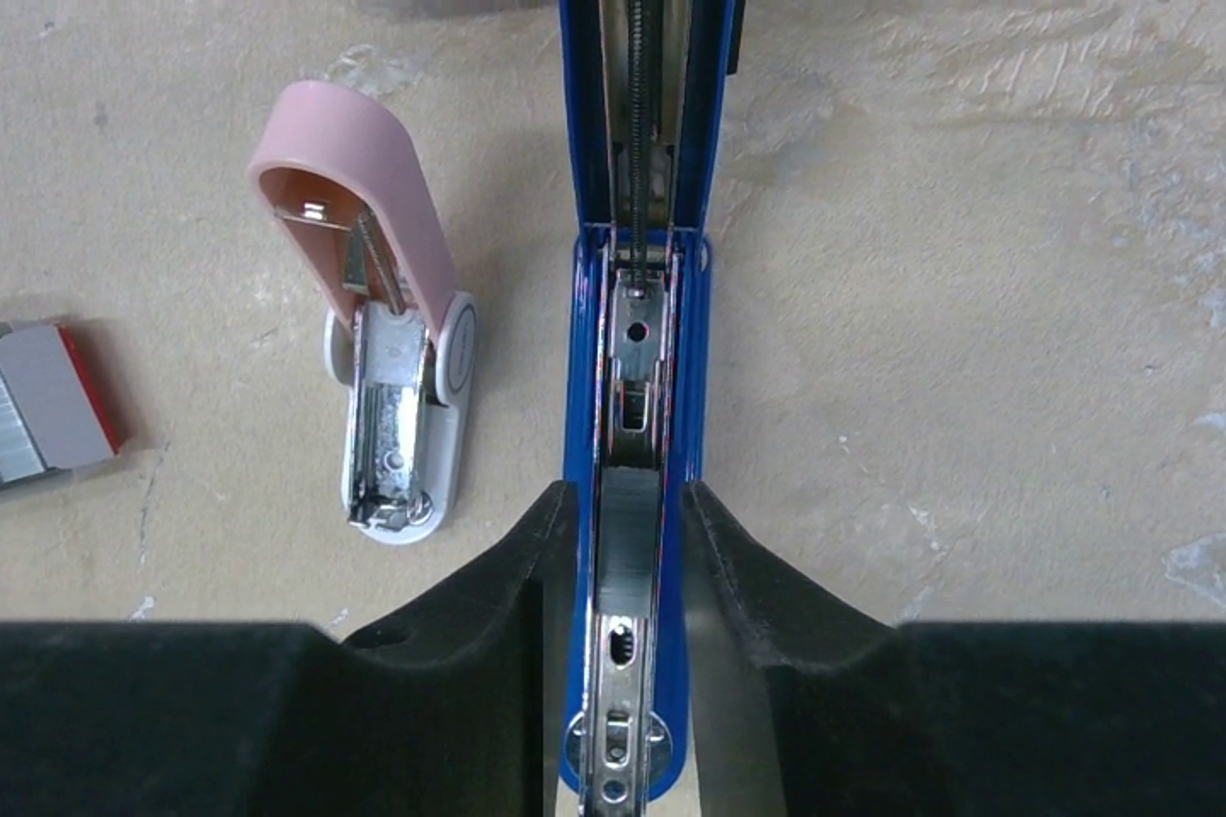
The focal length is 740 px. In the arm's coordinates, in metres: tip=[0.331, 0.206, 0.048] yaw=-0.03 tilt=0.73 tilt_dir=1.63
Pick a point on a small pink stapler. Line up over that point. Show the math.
Small pink stapler: at (338, 179)
Going straight down, the gripper lands at: (630, 487)
Gap right in the image ≈ -0.039 m
Gap up in the image ≈ 0.057 m
Image right, in the arm's axes = (cos(yaw), sin(yaw)) = (cos(-0.03), sin(-0.03)) = (1.000, -0.030)
Image up, in the arm's axes = (-sin(yaw), cos(yaw)) = (0.030, 1.000)
Move = gap right · image right + gap up · image up = -0.039 · (1.000, -0.030) + 0.057 · (0.030, 1.000) = (-0.037, 0.058) m
Target = tip + move = (0.331, 0.206) + (-0.037, 0.058) = (0.294, 0.264) m
Distance to move = √((-0.037)² + 0.058²) = 0.069 m
Lined up already (within 0.02 m)? 0.069 ≥ 0.02, so no
